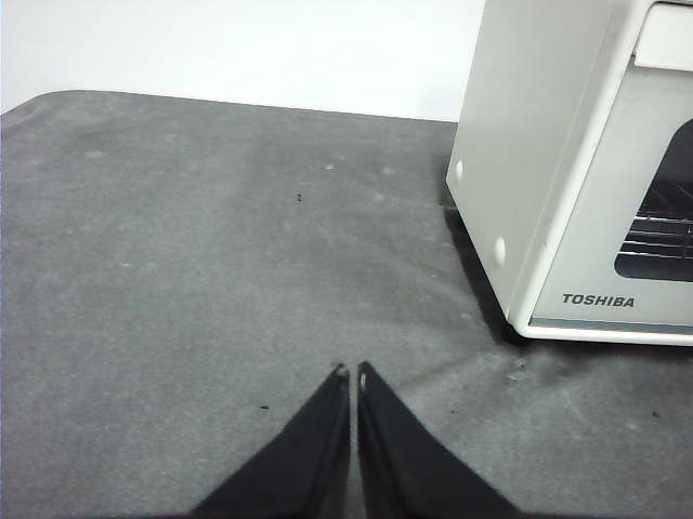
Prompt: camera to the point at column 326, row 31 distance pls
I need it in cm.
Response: Looks like 63.9 cm.

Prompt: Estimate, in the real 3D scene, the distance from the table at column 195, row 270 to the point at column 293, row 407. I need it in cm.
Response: 14.2 cm or so.

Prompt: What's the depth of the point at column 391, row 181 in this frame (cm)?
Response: Its depth is about 51.7 cm.

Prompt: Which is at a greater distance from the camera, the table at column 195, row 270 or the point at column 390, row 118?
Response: The point at column 390, row 118, it's more distant.

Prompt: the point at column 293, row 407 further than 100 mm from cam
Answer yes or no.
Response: Yes

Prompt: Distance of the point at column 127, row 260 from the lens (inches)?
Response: Close to 14.0 in.

